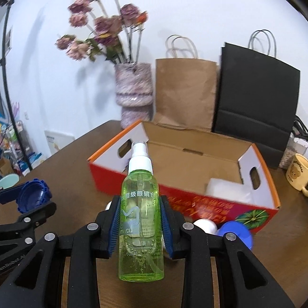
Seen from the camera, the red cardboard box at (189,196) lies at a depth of 18.6 cm.
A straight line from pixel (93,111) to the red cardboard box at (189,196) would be 65.6 cm long.
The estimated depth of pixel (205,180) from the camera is 30.2 cm.
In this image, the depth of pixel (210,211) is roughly 19.0 cm.
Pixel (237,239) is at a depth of 6.0 cm.
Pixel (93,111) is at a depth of 66.7 cm.
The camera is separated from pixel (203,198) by 18.0 cm.
